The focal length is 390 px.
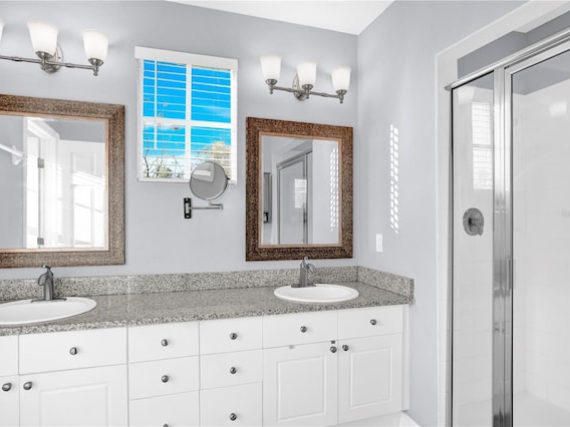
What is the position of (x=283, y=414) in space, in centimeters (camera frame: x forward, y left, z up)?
(191, 1, -100)

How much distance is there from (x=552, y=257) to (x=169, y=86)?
2080mm

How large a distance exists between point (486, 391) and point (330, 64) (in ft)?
6.91

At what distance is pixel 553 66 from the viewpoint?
1.42 metres

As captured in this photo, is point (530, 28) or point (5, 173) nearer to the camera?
point (530, 28)

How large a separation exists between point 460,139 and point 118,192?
1.82 m

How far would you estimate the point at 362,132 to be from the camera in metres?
2.63

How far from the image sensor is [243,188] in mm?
2405

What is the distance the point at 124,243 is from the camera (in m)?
2.16

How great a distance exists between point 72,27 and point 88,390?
6.15 feet

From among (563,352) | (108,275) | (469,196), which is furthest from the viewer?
(108,275)

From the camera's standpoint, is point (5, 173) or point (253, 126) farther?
point (253, 126)

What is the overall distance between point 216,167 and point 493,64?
1.48m

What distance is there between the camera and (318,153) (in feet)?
8.44

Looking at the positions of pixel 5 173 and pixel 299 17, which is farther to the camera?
pixel 299 17

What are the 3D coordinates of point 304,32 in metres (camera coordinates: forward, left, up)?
(2.58, -0.13, 1.21)

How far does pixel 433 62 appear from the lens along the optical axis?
6.58 feet

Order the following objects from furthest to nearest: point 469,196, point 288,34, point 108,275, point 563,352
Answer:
point 288,34 > point 108,275 > point 469,196 > point 563,352

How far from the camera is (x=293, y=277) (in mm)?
2490

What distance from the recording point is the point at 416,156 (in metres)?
2.11

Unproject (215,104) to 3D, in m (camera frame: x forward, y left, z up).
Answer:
(2.34, 0.43, 0.67)

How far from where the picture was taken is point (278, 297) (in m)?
2.08

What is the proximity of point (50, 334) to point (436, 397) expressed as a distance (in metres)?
1.84
